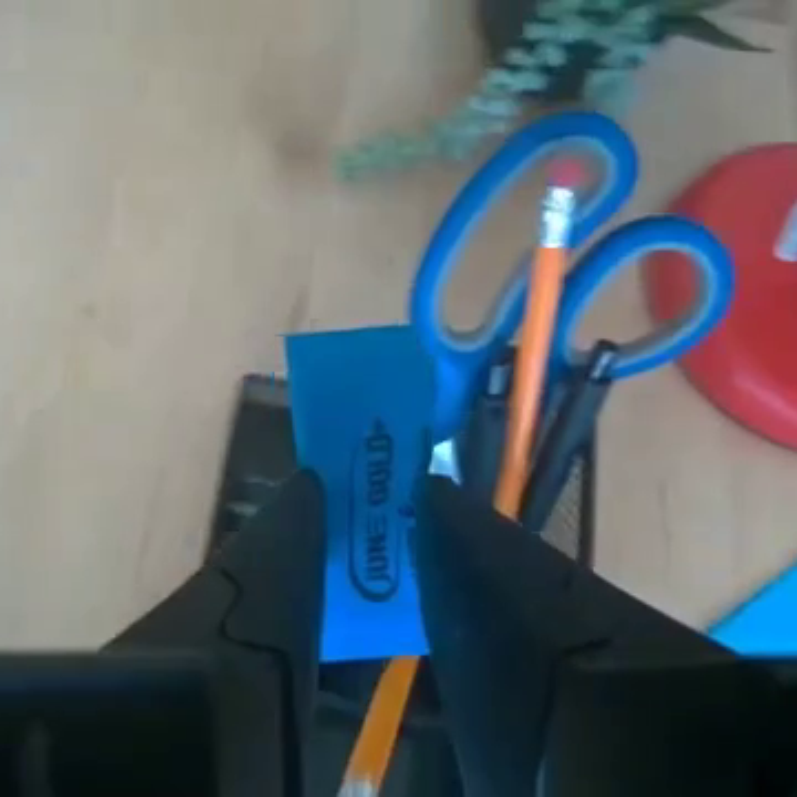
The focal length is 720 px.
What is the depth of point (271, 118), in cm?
34.7
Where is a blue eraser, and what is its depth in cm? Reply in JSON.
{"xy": [361, 368], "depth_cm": 10.7}
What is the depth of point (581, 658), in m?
0.057
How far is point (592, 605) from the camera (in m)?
0.066
